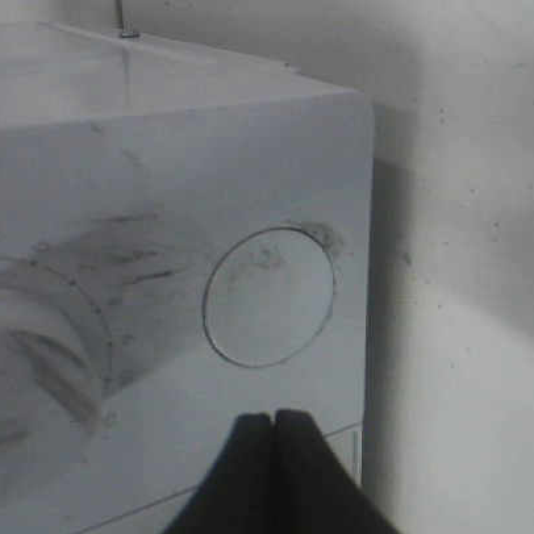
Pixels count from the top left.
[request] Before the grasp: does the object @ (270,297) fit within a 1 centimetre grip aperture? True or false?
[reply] false
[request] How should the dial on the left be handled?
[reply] Grip it by its sides and turn it gently.
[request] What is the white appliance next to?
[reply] It is next to a pale wall with small dark specks.
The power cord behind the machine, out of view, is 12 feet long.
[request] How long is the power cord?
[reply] 12 feet
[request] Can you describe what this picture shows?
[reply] A close view of a smudged white appliance with a dial and a flat round disc on its front, with dark gripper fingers at the bottom edge.
